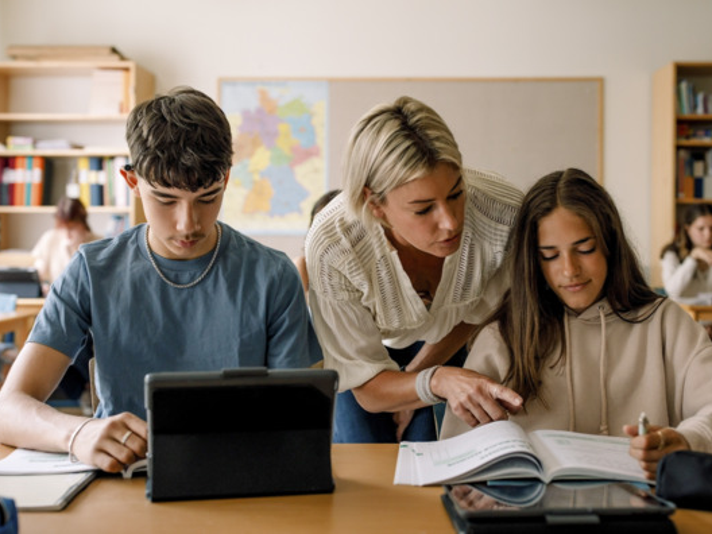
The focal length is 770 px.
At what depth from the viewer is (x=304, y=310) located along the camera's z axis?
1467mm

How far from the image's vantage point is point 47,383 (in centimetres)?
133

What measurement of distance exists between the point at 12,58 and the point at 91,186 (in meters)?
1.04

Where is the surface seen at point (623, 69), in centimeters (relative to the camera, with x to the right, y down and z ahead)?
(177, -131, 499)

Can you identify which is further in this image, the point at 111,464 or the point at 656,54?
the point at 656,54

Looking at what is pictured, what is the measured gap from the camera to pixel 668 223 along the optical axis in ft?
15.7

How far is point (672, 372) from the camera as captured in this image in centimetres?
143

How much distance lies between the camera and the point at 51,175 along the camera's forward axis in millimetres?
5164

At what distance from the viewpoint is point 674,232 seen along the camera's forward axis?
15.7ft

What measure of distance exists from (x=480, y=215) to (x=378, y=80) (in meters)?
3.52

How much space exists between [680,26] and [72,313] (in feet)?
15.7

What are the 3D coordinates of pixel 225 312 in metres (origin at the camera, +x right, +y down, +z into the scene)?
(-0.24, 0.08, 1.41)

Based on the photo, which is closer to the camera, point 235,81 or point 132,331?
point 132,331

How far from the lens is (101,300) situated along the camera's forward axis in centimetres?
139

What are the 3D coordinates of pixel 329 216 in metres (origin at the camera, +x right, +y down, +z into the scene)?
(-0.06, -0.11, 1.70)

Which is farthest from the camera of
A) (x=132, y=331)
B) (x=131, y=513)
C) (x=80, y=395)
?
(x=80, y=395)

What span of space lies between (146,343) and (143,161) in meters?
0.33

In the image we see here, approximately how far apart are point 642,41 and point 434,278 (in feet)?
12.8

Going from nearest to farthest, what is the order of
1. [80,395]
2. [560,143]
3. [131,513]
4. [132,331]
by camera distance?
[131,513] < [132,331] < [80,395] < [560,143]

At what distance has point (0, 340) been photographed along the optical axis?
4.70 metres

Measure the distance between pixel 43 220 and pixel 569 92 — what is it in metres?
3.63

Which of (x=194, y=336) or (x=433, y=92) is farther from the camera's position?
(x=433, y=92)

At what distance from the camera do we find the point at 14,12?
5.26m
